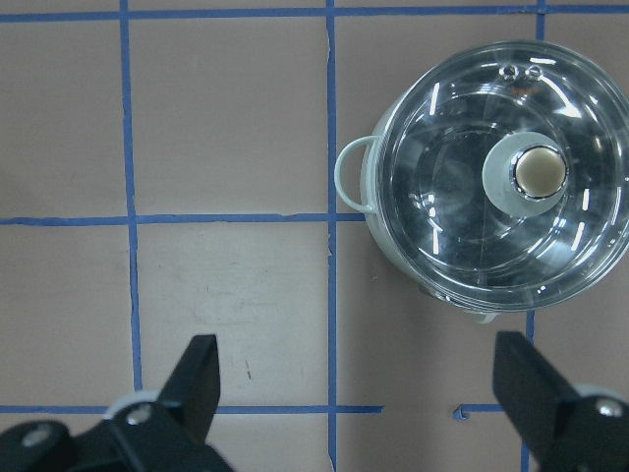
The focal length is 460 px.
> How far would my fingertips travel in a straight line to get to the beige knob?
25.1 cm in a straight line.
